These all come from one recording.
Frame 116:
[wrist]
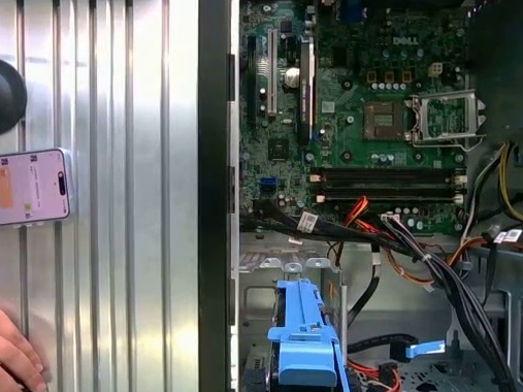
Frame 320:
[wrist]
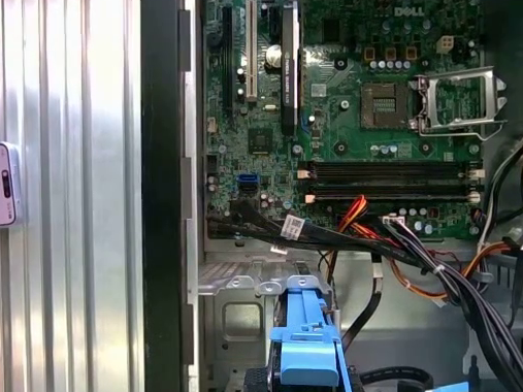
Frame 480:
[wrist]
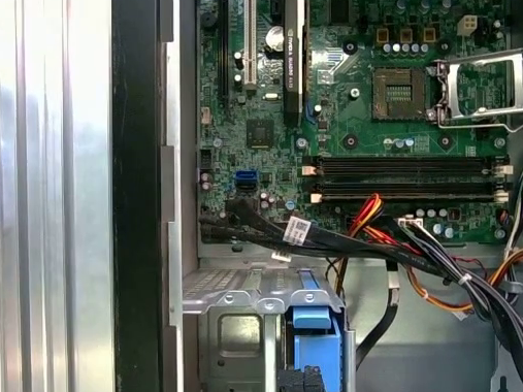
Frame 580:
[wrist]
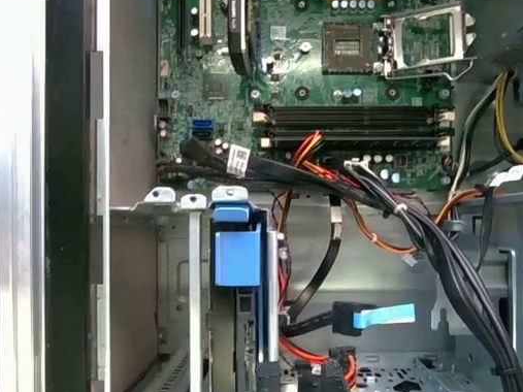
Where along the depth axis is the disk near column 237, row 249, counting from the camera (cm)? 19.8 cm
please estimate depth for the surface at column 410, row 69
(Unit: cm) 33.8 cm
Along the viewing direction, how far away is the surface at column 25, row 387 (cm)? 35.3 cm
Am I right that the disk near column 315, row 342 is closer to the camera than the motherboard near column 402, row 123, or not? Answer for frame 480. yes
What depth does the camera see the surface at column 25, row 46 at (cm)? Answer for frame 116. 45.8 cm
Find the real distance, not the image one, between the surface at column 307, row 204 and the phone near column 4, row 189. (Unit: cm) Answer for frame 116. 32.5 cm
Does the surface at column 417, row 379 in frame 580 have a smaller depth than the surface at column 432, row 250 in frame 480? no
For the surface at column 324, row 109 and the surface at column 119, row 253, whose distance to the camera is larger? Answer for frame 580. the surface at column 324, row 109
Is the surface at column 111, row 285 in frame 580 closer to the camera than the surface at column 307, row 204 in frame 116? yes
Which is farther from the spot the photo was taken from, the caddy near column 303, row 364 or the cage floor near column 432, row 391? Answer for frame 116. the cage floor
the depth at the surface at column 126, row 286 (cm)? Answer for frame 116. 44.7 cm
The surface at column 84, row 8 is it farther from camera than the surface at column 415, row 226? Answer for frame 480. yes
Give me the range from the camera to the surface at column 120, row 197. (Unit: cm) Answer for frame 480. 16.9 cm
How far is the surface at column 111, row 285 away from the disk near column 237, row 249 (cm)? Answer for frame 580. 9.6 cm
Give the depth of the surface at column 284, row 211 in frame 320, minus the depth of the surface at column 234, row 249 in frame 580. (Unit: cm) 16.4 cm
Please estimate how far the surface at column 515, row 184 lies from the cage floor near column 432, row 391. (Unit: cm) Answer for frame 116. 23.4 cm
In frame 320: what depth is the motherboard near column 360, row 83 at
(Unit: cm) 36.4 cm
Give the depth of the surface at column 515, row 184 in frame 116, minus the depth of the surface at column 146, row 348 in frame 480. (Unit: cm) 26.3 cm
